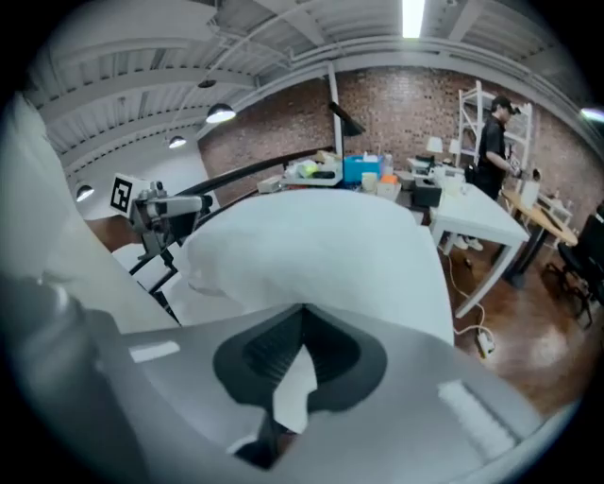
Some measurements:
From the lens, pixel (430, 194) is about 0.503 meters away.
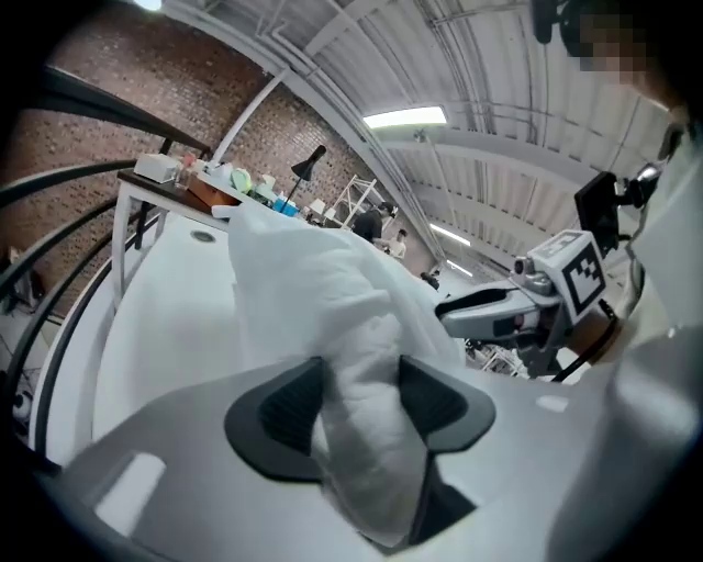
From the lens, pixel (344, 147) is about 2.589 meters away.
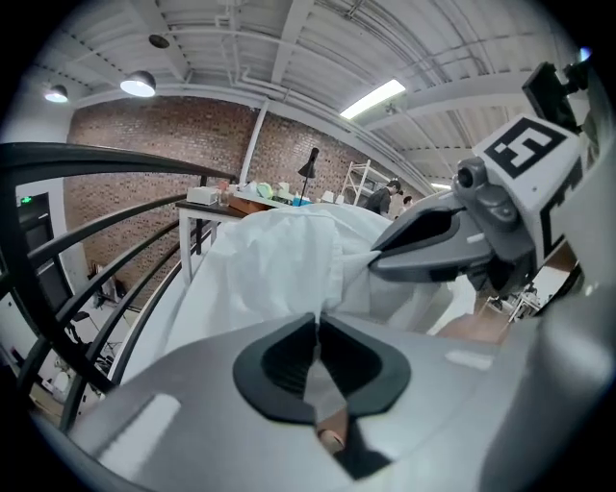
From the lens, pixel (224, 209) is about 0.750 meters away.
